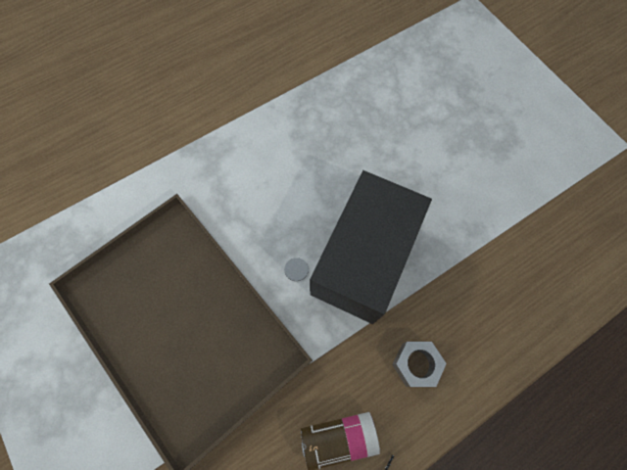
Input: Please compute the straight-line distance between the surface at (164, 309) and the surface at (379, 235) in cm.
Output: 21.8
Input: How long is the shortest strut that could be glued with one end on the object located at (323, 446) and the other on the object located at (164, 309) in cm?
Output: 3.6
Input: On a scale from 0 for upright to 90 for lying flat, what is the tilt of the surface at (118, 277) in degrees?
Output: 90
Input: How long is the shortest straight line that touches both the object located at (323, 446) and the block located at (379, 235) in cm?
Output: 7.7
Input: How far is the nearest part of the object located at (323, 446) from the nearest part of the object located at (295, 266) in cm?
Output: 13.0
